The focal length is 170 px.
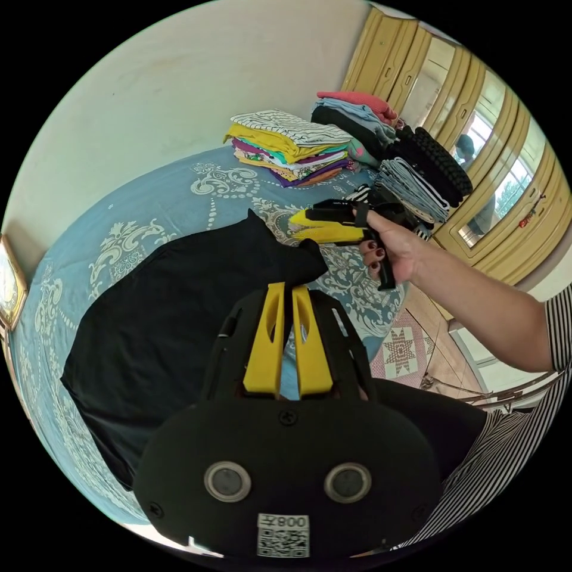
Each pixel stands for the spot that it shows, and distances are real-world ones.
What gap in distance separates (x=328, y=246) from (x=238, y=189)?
48.1 cm

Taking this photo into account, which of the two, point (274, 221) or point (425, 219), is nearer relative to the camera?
point (274, 221)

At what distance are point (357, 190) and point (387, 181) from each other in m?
0.346

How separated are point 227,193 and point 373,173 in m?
1.197

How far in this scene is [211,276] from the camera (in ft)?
1.427

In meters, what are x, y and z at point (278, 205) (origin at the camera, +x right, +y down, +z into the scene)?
(-0.037, -0.345, 0.632)

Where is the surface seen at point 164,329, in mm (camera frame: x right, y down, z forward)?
(-311, 96, 349)

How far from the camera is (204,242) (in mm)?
477

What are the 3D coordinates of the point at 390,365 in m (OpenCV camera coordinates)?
(0.873, 0.632, 1.185)

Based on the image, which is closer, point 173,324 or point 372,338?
point 173,324

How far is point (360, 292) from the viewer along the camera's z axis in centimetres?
50.1

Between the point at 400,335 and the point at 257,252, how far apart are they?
1508 mm

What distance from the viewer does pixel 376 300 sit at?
1.623 feet

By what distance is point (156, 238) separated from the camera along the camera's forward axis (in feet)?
1.542

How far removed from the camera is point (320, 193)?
0.737m

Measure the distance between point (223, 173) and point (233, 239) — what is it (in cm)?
51.7

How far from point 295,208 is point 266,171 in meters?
0.357

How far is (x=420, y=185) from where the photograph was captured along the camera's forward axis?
2.330ft

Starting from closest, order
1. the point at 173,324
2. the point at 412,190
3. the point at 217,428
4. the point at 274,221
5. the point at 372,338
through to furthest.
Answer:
the point at 217,428 → the point at 173,324 → the point at 372,338 → the point at 274,221 → the point at 412,190

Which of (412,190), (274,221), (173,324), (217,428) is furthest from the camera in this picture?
(412,190)

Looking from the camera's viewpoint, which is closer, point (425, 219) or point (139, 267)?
point (139, 267)

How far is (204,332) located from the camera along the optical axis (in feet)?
1.209

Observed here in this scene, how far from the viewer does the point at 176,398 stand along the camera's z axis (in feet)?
0.934
